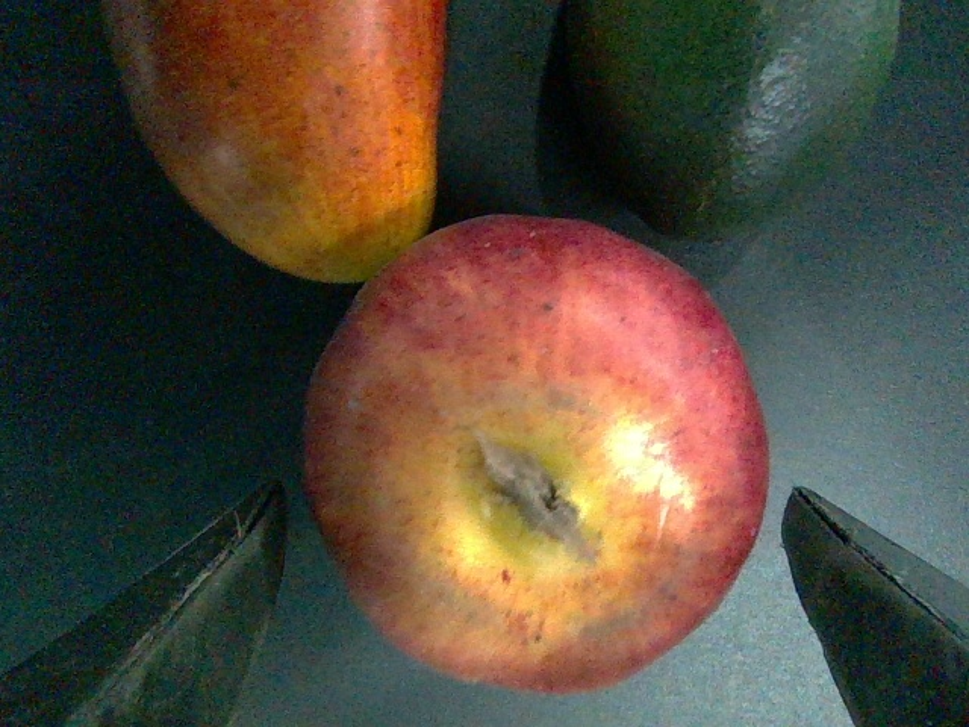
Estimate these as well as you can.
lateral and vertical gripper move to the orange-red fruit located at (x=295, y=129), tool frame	3.9 cm to the left, 5.5 cm up
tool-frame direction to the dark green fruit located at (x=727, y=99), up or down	up
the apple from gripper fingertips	2.9 cm
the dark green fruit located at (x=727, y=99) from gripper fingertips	7.5 cm
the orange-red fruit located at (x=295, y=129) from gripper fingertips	7.3 cm
